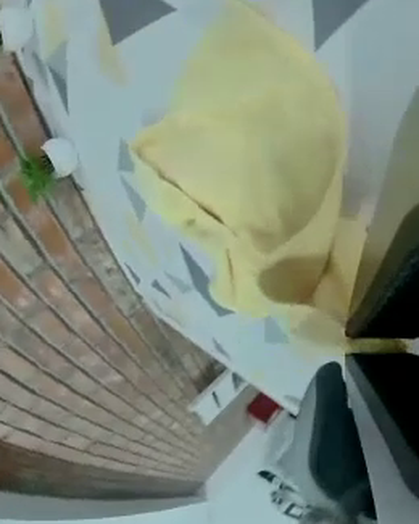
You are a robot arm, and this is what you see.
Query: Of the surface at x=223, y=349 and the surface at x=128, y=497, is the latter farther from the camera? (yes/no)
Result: Yes.
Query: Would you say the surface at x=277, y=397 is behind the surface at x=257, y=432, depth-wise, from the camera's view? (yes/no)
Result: No.
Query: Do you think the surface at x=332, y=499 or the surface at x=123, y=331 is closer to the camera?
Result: The surface at x=332, y=499.
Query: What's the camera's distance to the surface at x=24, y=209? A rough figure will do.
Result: 39 cm.
